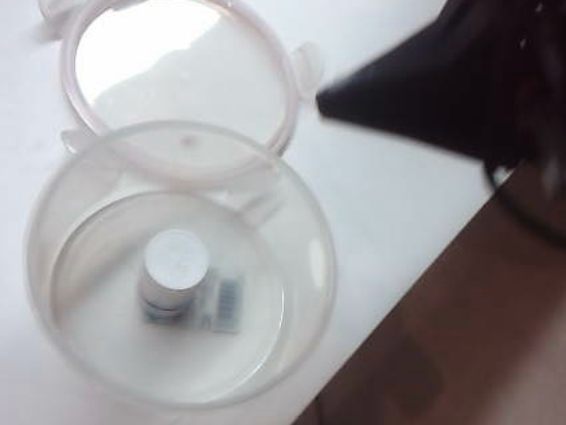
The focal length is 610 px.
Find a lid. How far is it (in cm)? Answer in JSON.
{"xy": [160, 47], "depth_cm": 41.9}
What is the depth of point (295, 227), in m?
0.417
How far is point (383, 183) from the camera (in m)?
0.456
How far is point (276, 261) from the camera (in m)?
0.404
